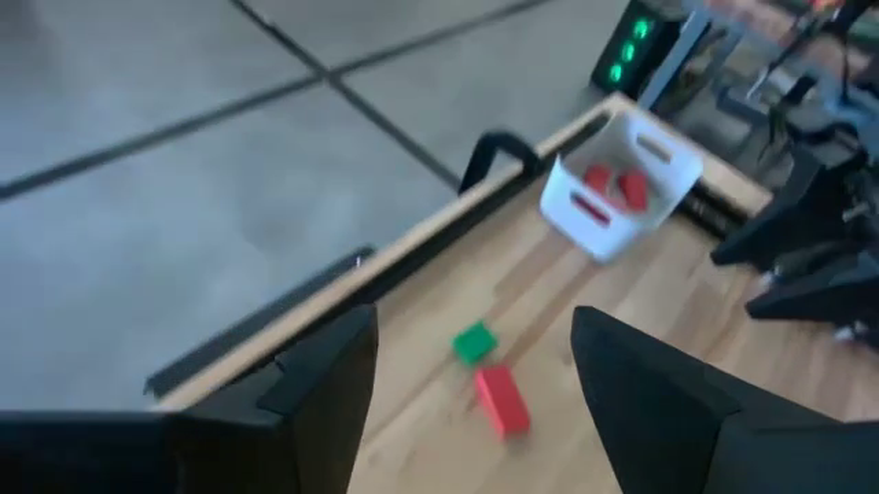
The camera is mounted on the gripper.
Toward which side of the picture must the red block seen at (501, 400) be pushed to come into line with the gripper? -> left
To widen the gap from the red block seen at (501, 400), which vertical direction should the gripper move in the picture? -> up
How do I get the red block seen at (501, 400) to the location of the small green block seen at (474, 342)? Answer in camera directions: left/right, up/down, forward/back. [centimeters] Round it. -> 2 left, 5 up and 2 forward
